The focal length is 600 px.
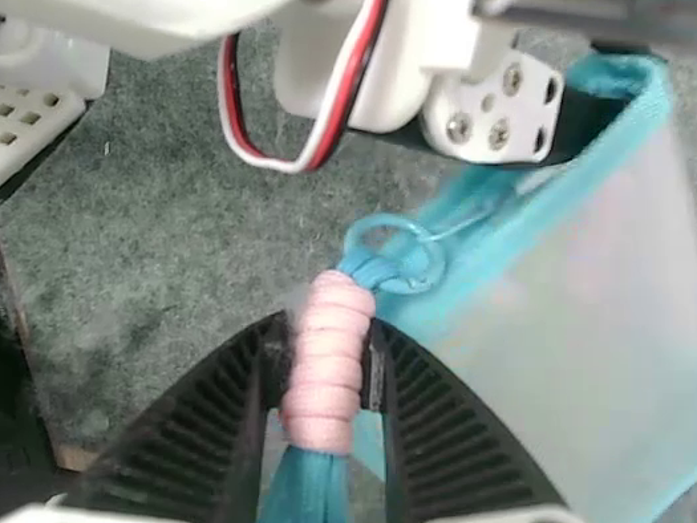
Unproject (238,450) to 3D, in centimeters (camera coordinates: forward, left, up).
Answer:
(9.6, 1.7, -3.0)

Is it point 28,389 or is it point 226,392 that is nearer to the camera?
point 226,392

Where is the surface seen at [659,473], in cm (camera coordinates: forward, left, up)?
(27.6, -14.3, -9.8)

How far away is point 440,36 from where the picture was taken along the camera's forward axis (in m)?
0.088

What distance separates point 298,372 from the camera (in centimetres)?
12.6

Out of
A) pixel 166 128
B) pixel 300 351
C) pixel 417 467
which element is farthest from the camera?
pixel 166 128

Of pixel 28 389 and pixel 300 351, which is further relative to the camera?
pixel 28 389

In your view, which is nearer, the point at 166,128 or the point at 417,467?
the point at 417,467

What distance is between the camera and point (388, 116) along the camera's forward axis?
9.5 cm

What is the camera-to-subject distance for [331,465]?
12.3cm

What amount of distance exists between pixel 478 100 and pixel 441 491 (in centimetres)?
6.8

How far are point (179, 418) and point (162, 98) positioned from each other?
0.172 metres

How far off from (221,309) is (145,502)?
0.551 feet

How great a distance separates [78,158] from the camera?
0.774 feet

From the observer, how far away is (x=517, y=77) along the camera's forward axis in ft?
0.385

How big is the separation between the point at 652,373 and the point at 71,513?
25.2cm

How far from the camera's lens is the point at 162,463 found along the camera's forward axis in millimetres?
89

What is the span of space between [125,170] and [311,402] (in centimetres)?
15.5

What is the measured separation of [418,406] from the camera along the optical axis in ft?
0.346

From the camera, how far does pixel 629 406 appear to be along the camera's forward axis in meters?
0.263

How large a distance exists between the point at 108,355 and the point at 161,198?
0.216 ft

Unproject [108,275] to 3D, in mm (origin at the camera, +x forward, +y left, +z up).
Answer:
(241, 95, -5)

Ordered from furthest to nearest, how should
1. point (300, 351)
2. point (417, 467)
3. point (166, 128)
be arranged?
point (166, 128) > point (300, 351) > point (417, 467)
